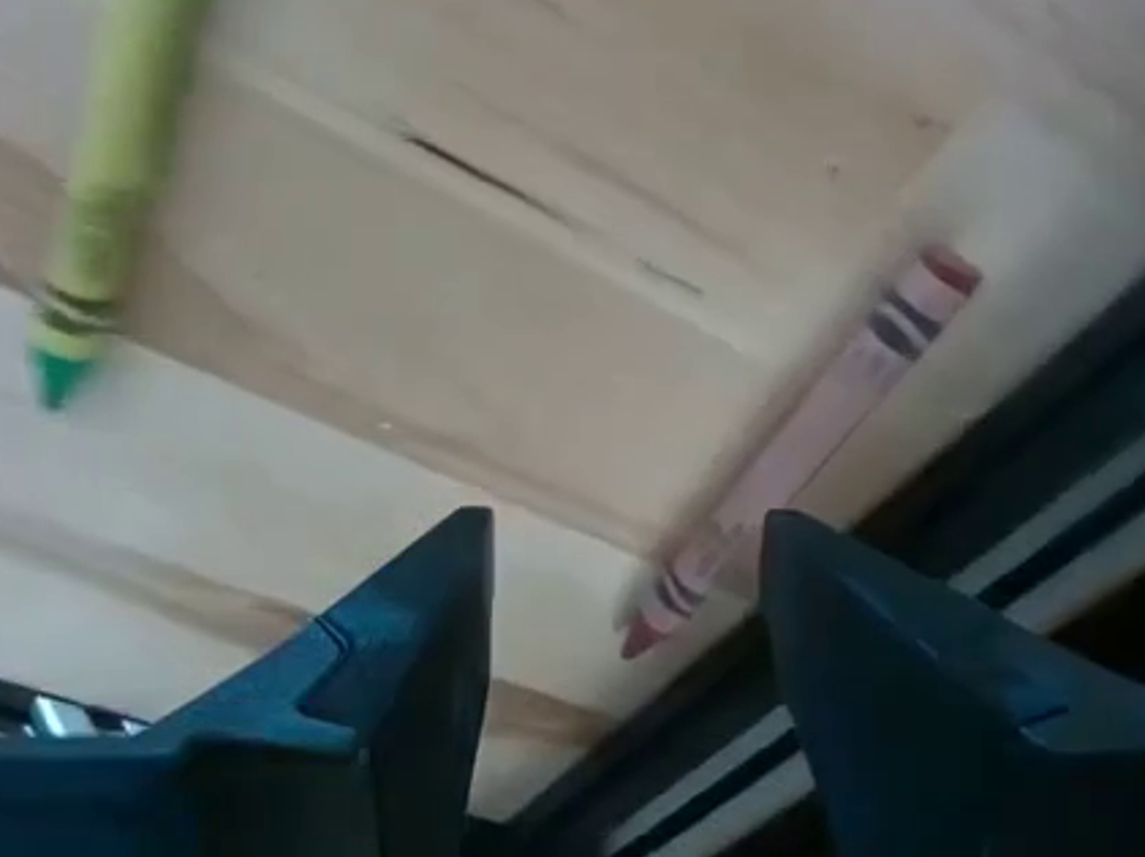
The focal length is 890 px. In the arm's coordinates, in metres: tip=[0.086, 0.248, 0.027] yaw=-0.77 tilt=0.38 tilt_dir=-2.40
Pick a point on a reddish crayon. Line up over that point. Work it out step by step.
Reddish crayon: at (803, 455)
Going straight down, the gripper lands at: (633, 343)
Gap right in the picture ≈ 0.031 m
Gap up in the picture ≈ -0.024 m
Picture right, in the arm's axes = (cos(yaw), sin(yaw)) = (cos(-0.77), sin(-0.77)) = (0.718, -0.696)
Picture up, in the arm's axes = (-sin(yaw), cos(yaw)) = (0.696, 0.718)
Move = gap right × picture right + gap up × picture up = 0.031 × (0.718, -0.696) + (-0.024) × (0.696, 0.718) = (0.006, -0.039) m
Target = tip + move = (0.086, 0.248) + (0.006, -0.039) = (0.092, 0.209) m
Distance to move = √(0.006² + (-0.039)²) = 0.039 m
Already lined up (within 0.02 m)? 0.039 ≥ 0.02, so no
